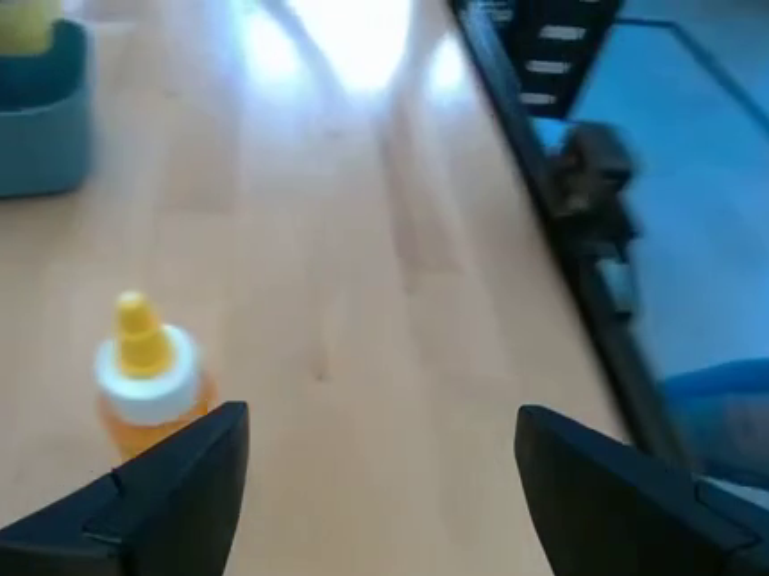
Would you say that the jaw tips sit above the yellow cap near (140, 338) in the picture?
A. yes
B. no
B. no
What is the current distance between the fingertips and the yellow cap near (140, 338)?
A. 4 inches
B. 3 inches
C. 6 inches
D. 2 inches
B. 3 inches
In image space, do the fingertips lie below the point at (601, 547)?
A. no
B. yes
A. no
